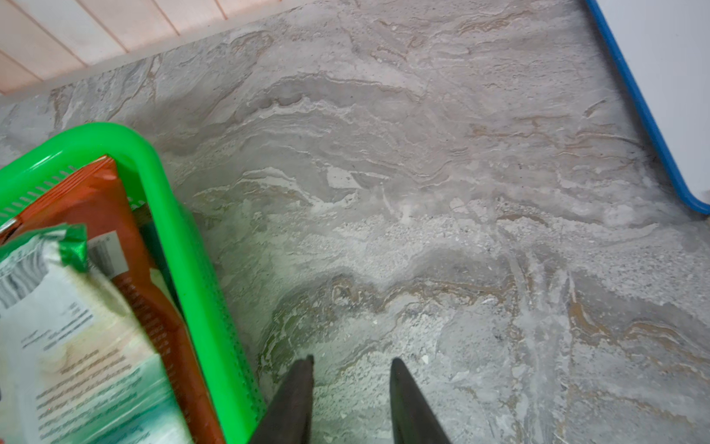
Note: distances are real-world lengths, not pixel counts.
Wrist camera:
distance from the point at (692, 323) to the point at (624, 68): 193 mm
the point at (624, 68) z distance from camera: 246 mm
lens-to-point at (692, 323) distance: 218 mm
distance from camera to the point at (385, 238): 258 mm
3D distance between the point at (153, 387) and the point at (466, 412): 212 mm
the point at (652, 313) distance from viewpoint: 223 mm
